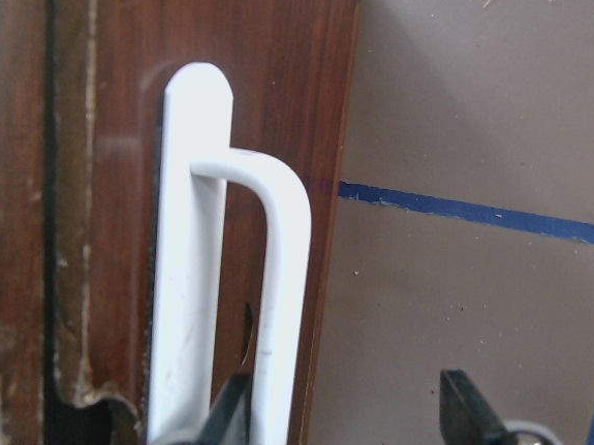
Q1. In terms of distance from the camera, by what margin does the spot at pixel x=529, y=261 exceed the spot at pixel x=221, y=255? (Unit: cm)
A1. It's 8.7 cm farther away.

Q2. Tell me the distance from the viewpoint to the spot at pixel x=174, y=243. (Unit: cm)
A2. It's 13.0 cm away.

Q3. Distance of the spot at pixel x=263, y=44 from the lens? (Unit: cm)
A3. It's roughly 16.8 cm from the lens.

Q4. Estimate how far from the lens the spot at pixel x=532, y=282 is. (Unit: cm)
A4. Its depth is about 24.4 cm.

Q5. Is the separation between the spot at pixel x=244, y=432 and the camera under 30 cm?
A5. Yes

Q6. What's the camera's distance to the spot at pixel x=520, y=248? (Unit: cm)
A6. 24.5 cm from the camera.

